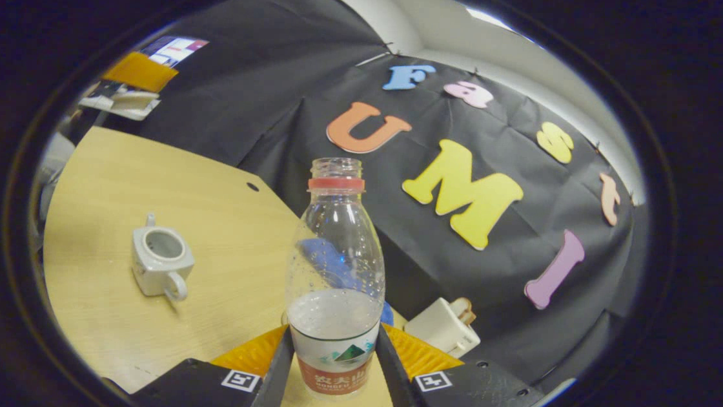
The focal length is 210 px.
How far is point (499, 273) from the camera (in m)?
0.48
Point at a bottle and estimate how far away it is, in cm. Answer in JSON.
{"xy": [334, 292], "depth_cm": 10.0}
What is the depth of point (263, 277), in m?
0.38
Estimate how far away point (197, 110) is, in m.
0.74
